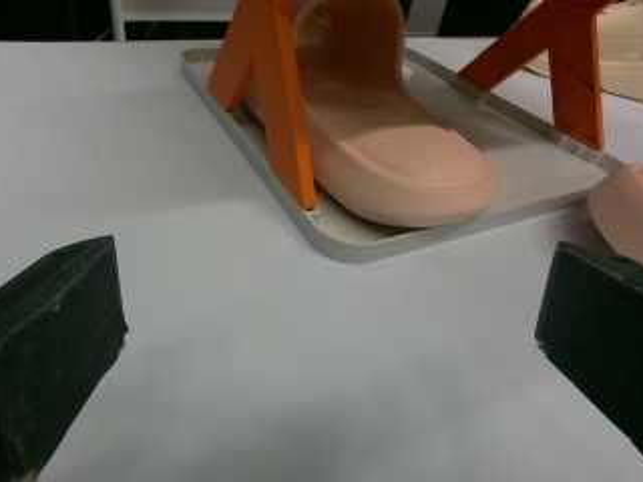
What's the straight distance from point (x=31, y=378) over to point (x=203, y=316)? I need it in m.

0.105 meters.

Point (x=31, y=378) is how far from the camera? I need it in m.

0.062 meters.

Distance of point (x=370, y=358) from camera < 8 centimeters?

No.

